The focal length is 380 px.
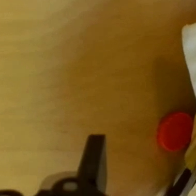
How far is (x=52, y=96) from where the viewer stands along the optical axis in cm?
23.0

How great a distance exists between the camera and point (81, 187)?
0.116 m

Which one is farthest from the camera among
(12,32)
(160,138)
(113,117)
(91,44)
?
(160,138)

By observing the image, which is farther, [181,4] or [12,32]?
[181,4]

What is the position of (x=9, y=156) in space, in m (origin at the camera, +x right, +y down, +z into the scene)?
(-0.052, 0.034, 0.231)

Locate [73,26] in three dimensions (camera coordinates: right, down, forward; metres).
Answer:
(-0.013, -0.041, 0.221)

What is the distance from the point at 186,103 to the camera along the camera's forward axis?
28.4 cm

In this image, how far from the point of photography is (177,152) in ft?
0.972

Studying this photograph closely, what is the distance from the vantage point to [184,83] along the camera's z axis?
0.276 metres

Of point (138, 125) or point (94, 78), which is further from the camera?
point (138, 125)

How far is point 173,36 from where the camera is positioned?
0.257 m

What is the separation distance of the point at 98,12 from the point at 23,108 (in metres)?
0.071

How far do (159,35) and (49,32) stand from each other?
0.250ft

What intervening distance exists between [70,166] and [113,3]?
10.9cm

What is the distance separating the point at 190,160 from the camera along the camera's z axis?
293 mm

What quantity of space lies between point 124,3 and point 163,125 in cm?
9.6

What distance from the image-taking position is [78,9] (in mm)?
219
